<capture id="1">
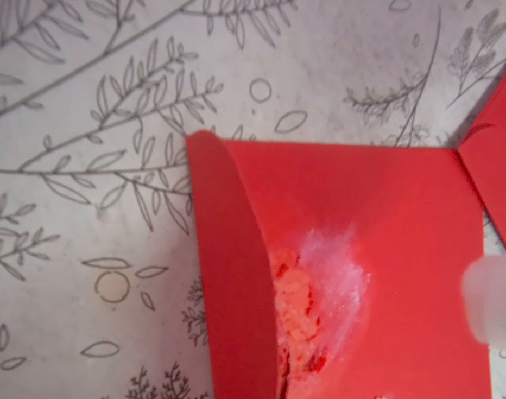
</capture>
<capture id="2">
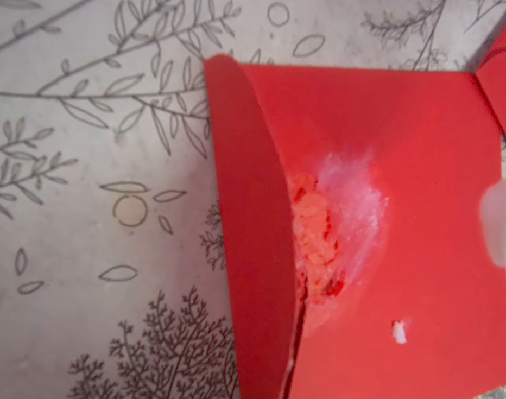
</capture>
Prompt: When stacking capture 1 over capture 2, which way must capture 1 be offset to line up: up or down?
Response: up

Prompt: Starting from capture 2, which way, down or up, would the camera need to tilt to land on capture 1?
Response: up

